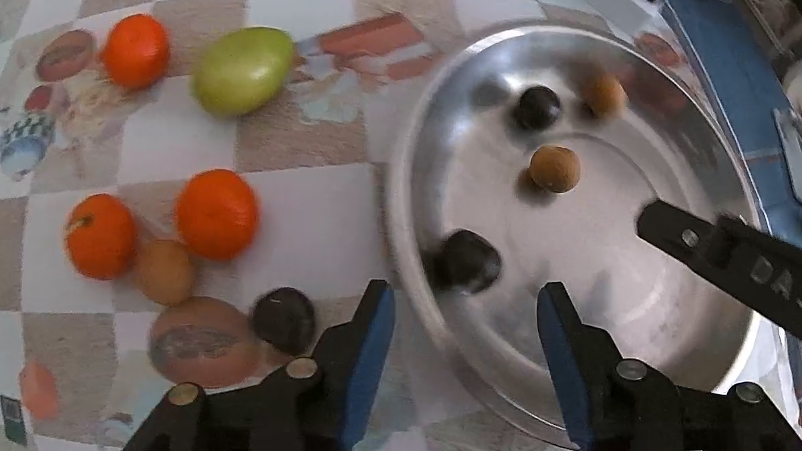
To keep the green apple at [244, 67] from colliding with the small tan round fruit at [553, 166], which sideways direction in the image should it not be moved, right or left? right
Dragging the mouse pointer from the green apple at [244, 67] to the small tan round fruit at [553, 166] in this image, which way would it move, left or right? right
